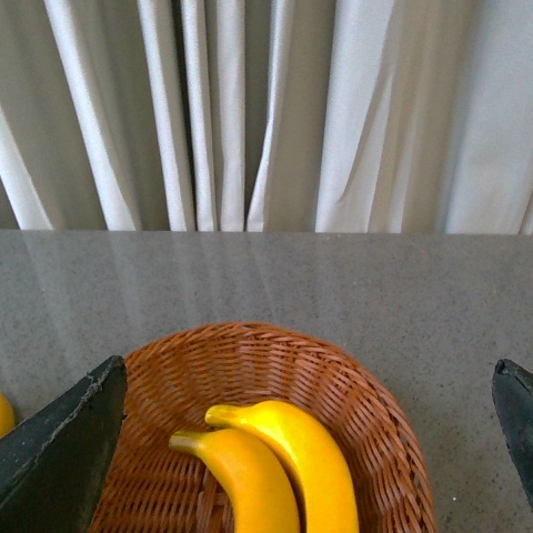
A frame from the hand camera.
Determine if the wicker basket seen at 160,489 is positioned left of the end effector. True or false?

true

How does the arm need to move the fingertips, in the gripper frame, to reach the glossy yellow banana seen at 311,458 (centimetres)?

right: 1.6 cm; down: 17.1 cm; forward: 10.6 cm

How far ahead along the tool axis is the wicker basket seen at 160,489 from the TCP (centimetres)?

roughly 11.2 cm

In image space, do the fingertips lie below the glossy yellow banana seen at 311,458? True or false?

false

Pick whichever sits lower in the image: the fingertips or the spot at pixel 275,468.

the spot at pixel 275,468

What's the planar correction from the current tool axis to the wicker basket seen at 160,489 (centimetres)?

left: 8.6 cm; down: 21.3 cm

